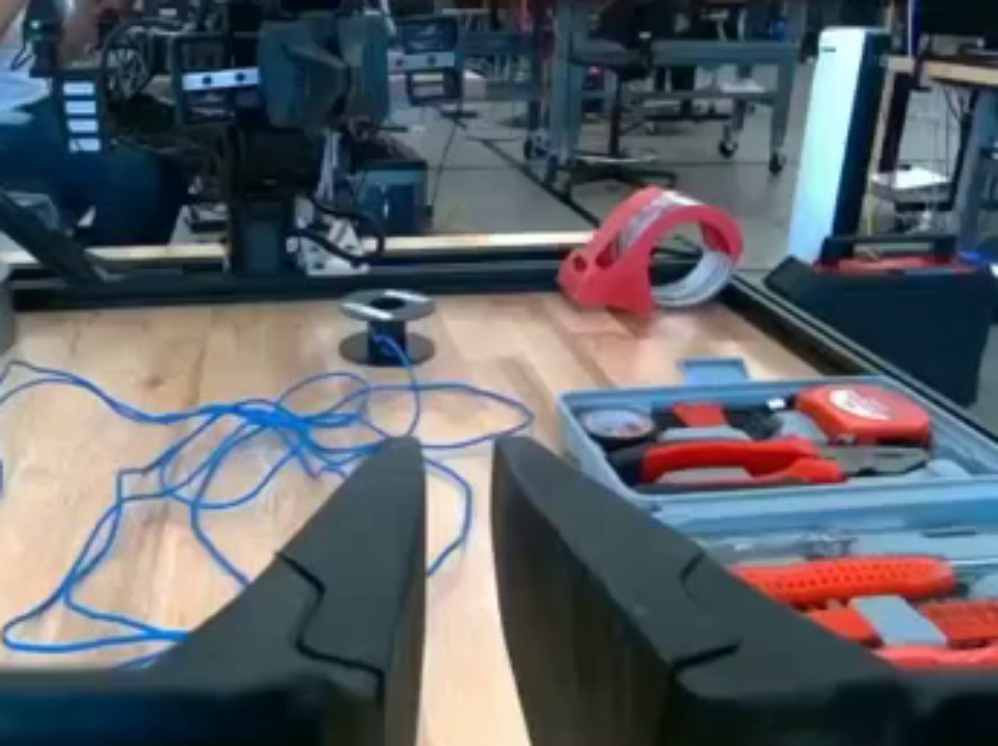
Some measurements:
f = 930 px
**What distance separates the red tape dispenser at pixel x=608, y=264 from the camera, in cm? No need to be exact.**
It's about 73 cm away.

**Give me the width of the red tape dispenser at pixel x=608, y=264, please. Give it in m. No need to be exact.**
0.11 m or so.

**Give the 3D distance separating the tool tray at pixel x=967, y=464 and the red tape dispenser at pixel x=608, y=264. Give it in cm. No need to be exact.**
Around 32 cm.

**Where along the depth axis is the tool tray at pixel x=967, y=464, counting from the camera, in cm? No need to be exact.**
Maybe 46 cm.

